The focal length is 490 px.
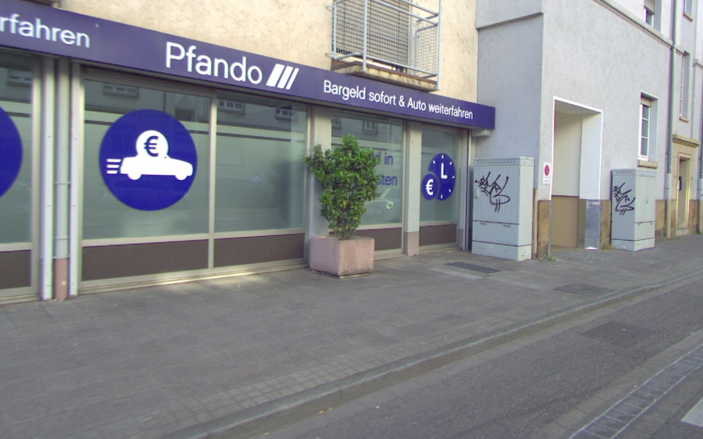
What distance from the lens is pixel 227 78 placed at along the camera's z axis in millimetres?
5848

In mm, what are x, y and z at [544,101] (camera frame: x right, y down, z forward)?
(3670, -2167, 9412)

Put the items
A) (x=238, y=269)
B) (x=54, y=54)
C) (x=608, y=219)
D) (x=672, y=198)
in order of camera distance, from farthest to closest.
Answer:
(x=672, y=198) → (x=608, y=219) → (x=238, y=269) → (x=54, y=54)

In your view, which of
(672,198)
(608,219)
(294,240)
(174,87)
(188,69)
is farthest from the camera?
(672,198)

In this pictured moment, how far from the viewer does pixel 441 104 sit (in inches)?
344

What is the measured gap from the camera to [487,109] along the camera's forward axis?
974 cm

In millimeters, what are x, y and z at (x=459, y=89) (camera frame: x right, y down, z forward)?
(2185, -2537, 9907)

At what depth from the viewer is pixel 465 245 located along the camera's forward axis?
10305 mm

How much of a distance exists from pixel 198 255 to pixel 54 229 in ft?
5.71

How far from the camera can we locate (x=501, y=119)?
32.8 ft

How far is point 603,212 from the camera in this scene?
37.2ft

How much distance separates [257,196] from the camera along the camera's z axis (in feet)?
22.8

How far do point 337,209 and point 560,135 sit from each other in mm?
7499

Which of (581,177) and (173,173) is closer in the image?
(173,173)

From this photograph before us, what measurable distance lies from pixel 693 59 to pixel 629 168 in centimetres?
738

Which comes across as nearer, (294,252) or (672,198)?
(294,252)

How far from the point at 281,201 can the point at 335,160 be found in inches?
47.0

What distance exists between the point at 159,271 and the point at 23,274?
144cm

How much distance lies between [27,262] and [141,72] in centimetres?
234

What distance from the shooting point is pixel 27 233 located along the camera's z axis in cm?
505

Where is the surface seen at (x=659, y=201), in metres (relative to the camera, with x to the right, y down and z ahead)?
(7.52, -0.45, 12.35)

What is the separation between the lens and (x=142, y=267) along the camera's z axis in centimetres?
588

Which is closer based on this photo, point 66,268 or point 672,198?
point 66,268
